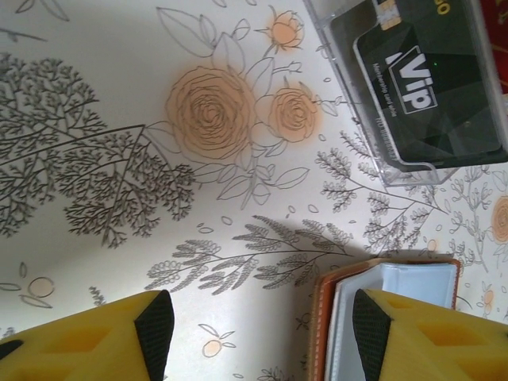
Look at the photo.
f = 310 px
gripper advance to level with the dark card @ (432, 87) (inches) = 3.1
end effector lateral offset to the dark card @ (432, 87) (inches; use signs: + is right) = 3.1
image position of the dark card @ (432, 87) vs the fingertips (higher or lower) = higher
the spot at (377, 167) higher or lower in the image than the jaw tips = higher
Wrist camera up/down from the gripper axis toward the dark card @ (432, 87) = up
